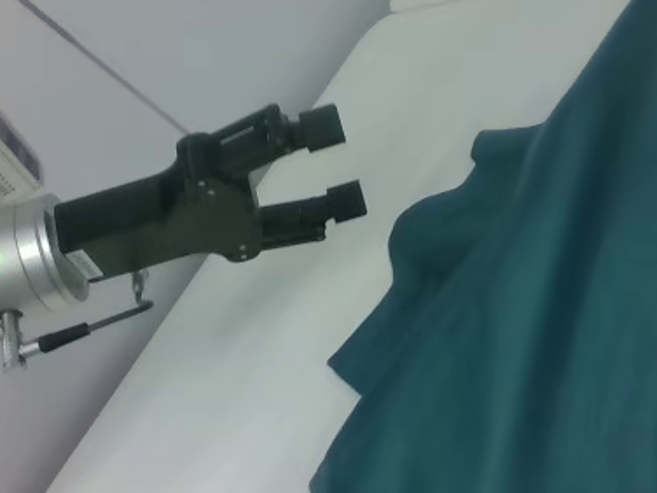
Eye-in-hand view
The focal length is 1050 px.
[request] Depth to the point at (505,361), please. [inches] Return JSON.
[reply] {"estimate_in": 19}
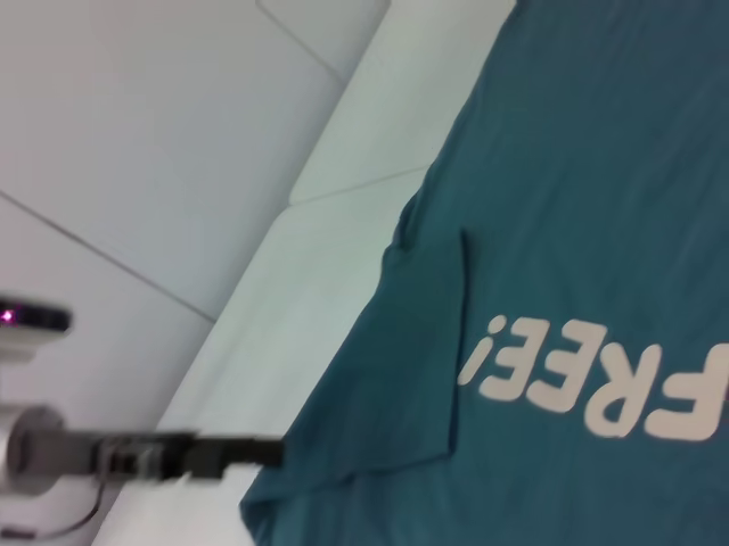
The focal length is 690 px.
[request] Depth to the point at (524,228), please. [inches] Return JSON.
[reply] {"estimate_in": 19}
